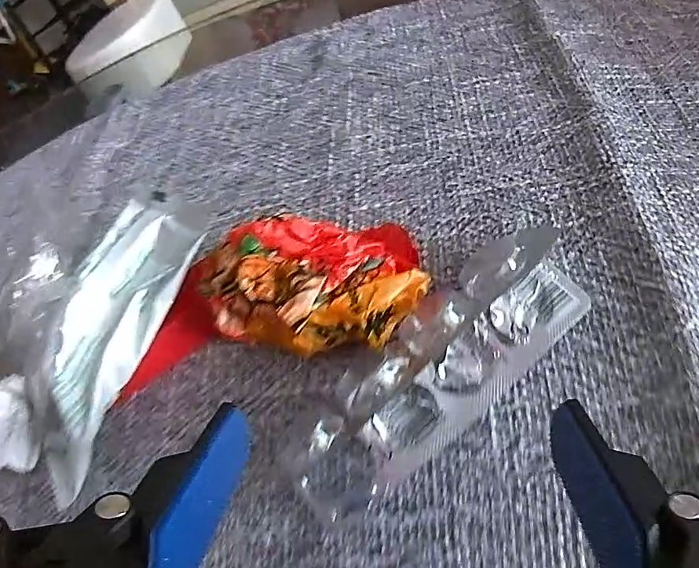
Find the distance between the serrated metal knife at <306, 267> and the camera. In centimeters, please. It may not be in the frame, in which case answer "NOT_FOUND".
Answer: NOT_FOUND
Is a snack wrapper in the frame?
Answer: yes
